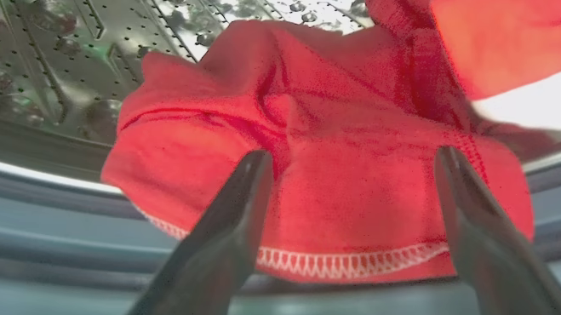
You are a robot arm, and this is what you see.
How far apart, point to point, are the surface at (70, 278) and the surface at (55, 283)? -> It comes to 0.4 cm.
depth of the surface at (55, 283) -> The camera is 14.5 cm from the surface at (55, 283).
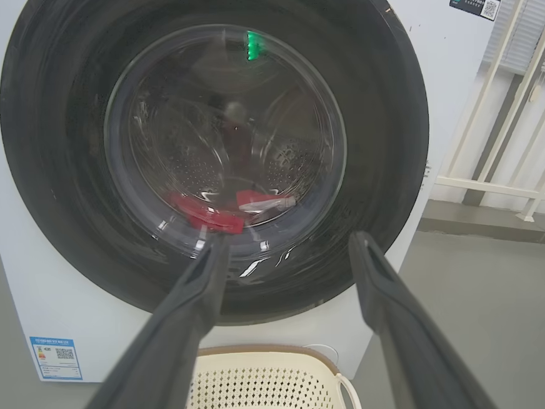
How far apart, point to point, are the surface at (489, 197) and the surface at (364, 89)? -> It comes to 167.8 cm.
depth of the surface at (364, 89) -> The camera is 34.6 cm from the surface at (364, 89).
